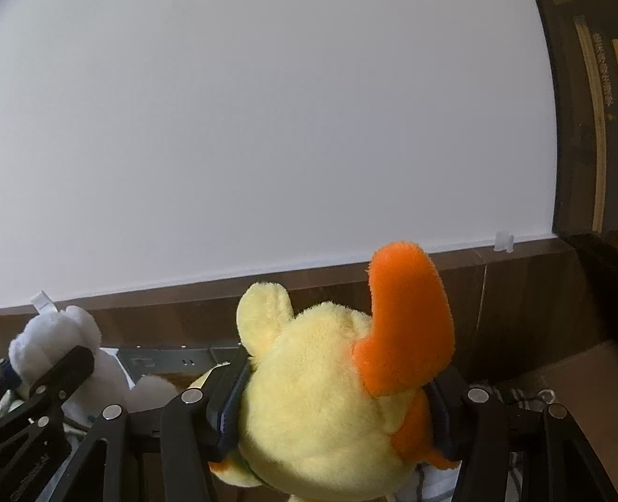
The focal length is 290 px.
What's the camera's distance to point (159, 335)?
33.7cm.
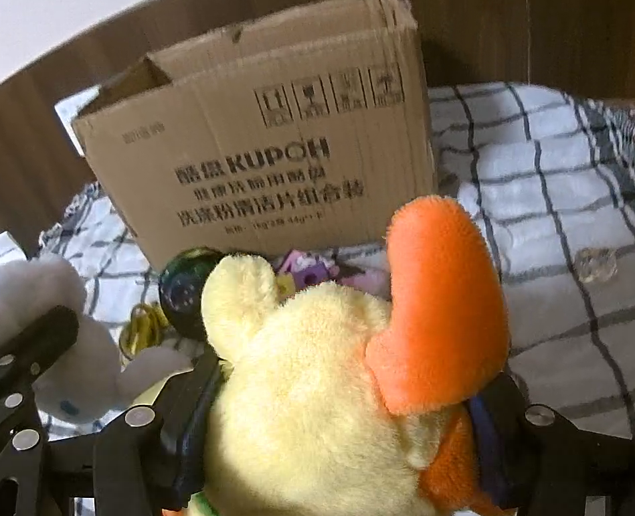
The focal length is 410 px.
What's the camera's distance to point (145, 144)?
24.4cm.
